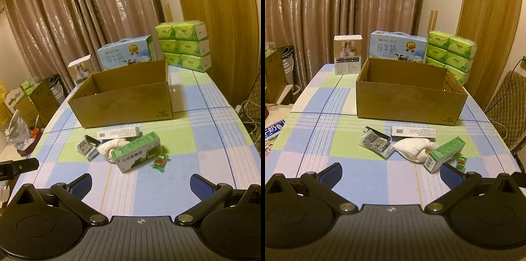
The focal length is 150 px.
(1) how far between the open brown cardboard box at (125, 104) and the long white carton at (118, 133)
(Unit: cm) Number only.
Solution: 9.0
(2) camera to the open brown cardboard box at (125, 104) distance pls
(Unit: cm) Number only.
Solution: 45.1
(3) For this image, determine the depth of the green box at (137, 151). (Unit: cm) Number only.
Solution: 34.1
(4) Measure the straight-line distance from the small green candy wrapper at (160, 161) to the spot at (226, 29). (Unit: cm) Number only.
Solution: 83.9
